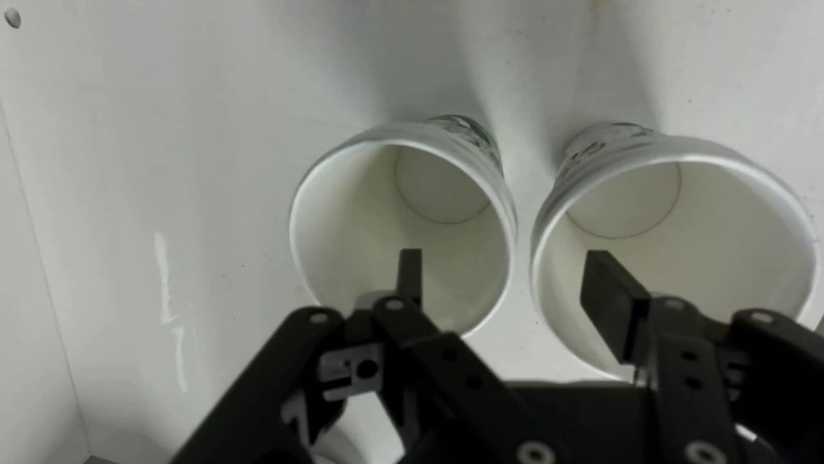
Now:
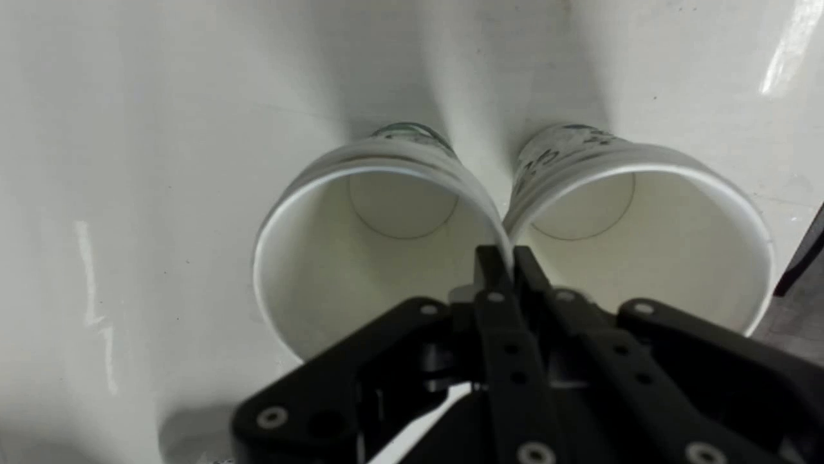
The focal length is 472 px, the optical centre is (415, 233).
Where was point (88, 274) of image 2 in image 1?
[162, 277]
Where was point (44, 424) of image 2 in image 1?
[124, 417]
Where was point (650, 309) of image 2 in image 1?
on the gripper
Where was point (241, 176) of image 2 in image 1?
[295, 183]
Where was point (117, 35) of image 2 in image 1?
[187, 57]
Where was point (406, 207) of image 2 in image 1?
[450, 209]
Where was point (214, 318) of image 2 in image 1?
[272, 319]
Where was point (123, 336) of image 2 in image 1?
[191, 335]
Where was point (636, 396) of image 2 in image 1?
on the gripper
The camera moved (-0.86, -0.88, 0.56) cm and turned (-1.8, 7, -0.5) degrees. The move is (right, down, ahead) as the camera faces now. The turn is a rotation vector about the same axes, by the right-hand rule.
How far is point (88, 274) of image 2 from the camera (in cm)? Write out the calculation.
Match in image 1: (162, 277)
Lens distortion: small
With the camera's turn undone = (162, 277) rotated by (1.8, -7, 0.5) degrees = (83, 262)
Parallax in y = 262 - 274 = -12 px
Pixels from centre = 262 - 233 = 29 px
Depth = (focal length * move down - pixels from centre * move ahead) / parallax = (472 * (-0.88) - 29 * 0.56) / (-12) = (-415.36 - 16.24) / (-12) = -431.6 / (-12) = 36.0 cm
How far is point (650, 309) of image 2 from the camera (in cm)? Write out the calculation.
Match in image 1: it moves with the camera, so can't triangulate
Estimated depth ~ 11.9 cm
